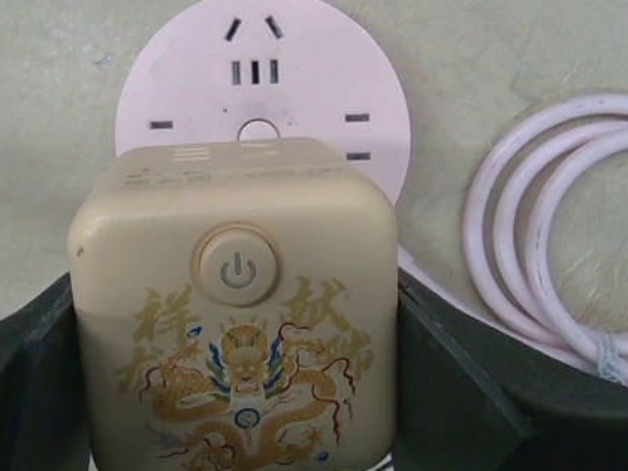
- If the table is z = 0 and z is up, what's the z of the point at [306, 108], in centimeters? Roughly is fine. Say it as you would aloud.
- three centimetres
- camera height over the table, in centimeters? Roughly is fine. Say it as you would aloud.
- twenty-five centimetres
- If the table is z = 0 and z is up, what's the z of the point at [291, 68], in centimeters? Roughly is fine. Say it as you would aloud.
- three centimetres
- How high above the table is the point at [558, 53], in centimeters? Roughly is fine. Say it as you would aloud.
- zero centimetres
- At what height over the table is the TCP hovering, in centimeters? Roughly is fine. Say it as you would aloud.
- ten centimetres
